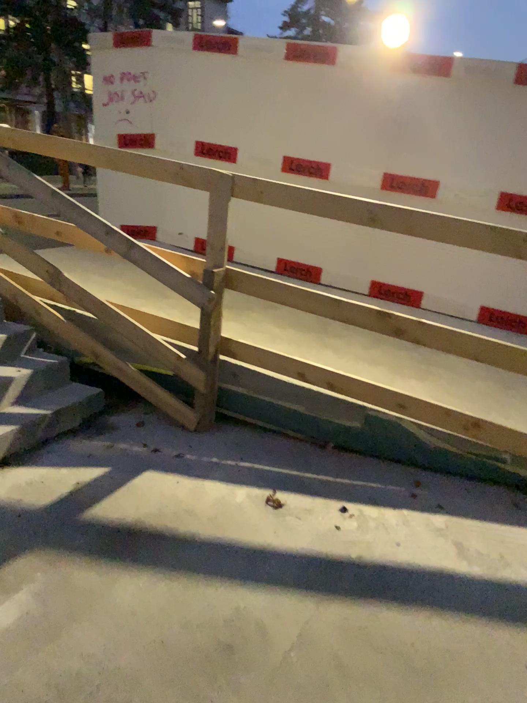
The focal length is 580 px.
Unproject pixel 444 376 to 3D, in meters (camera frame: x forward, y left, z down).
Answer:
(3.72, -1.17, 0.21)

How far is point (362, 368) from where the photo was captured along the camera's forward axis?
146 inches

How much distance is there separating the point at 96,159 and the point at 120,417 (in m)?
1.60

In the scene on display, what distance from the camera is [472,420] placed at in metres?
2.96

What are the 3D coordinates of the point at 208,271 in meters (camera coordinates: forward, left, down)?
(3.37, 0.31, -0.42)

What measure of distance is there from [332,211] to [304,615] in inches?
75.5

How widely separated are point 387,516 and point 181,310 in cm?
215

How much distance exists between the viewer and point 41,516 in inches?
105

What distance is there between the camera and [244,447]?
3307 millimetres

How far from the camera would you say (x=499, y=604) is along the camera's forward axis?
2.13m

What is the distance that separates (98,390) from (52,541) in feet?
5.18

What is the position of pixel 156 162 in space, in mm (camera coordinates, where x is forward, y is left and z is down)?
(3340, 610, -1045)

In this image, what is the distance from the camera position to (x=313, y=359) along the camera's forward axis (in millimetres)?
3795

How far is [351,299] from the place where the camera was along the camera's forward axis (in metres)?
3.09

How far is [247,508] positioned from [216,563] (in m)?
0.43

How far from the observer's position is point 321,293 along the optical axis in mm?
3166

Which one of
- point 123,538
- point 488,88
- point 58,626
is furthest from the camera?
point 488,88

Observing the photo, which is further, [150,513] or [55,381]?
[55,381]

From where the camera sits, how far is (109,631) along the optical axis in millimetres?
2004

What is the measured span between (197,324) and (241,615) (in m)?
1.82

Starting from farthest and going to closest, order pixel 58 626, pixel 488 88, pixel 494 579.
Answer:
pixel 488 88 → pixel 494 579 → pixel 58 626

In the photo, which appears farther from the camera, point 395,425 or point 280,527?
point 395,425

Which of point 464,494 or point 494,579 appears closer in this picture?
point 494,579
